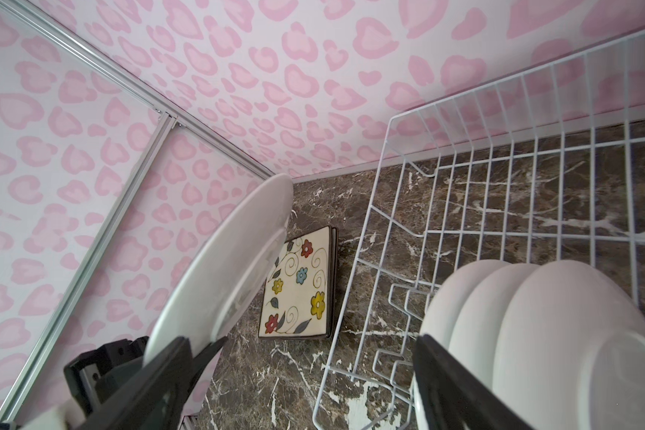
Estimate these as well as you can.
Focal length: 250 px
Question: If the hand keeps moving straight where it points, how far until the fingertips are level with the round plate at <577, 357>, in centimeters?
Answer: Around 4 centimeters to go.

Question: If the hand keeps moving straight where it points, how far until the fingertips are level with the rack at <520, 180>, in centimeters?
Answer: Around 28 centimeters to go.

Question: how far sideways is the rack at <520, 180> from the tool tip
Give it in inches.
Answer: It comes to 12 inches right.

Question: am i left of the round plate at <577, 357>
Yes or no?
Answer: Yes.

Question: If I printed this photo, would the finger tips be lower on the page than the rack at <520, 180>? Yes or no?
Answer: Yes.

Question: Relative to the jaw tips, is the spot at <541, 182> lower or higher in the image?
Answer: The spot at <541, 182> is higher in the image.

